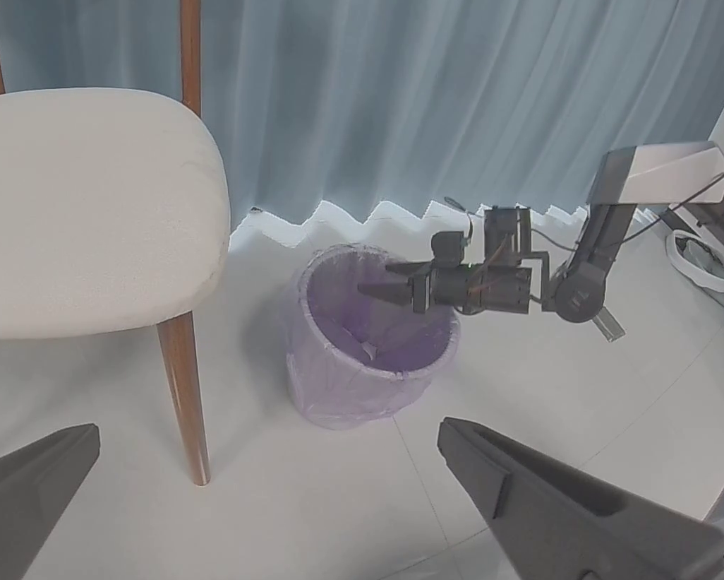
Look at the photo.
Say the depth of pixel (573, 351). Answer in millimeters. 935
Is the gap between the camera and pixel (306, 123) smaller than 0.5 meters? No
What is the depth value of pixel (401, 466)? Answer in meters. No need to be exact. 0.64
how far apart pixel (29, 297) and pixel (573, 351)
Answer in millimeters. 1091
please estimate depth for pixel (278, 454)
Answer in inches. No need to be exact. 24
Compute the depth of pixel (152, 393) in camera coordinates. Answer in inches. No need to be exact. 24
